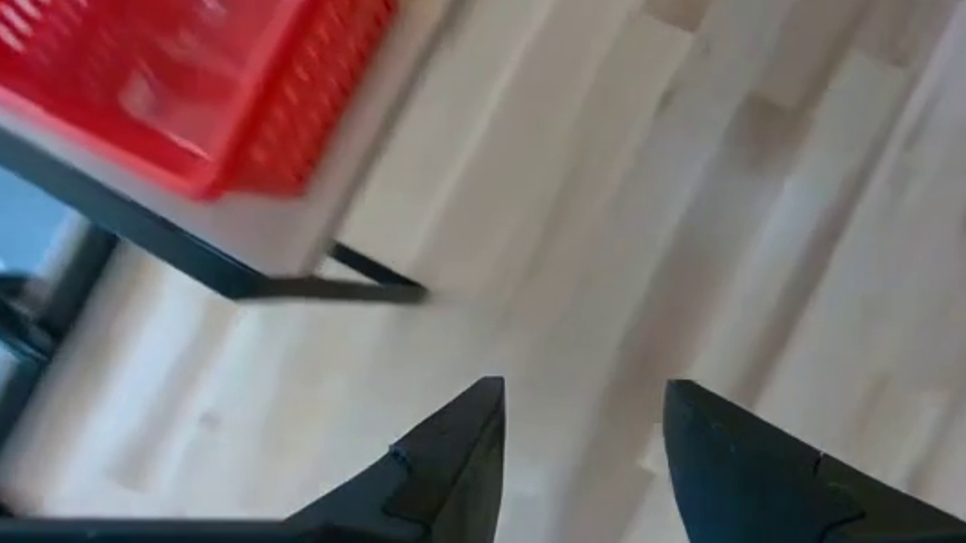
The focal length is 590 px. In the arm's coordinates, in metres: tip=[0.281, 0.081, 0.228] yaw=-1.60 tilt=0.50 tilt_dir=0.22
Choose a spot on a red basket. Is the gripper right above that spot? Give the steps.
Red basket: at (187, 71)
Spot straight below the gripper: (614, 391)
Gap right in the picture ≈ -0.164 m
Gap up in the picture ≈ 0.127 m
Picture right, in the arm's axes = (cos(yaw), sin(yaw)) = (cos(-1.60), sin(-1.60)) = (-0.029, -1.000)
Picture up, in the arm's axes = (-sin(yaw), cos(yaw)) = (1.000, -0.029)
Move = gap right * picture right + gap up * picture up = -0.164 * (-0.029, -1.000) + 0.127 * (1.000, -0.029) = (0.132, 0.160) m
Goal = tip + move = (0.281, 0.081) + (0.132, 0.160) = (0.413, 0.241) m
Distance to move = sqrt(0.132^2 + 0.160^2) = 0.207 m
Lined up (within 0.02 m)? 0.207 >= 0.02, so no
